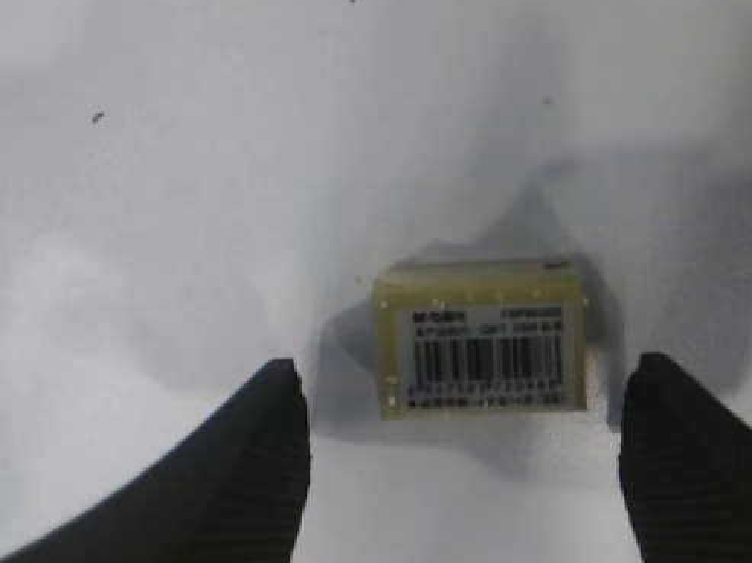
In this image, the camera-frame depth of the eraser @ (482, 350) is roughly 11.1 centimetres.
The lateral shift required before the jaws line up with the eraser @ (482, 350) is 0.3 centimetres right.
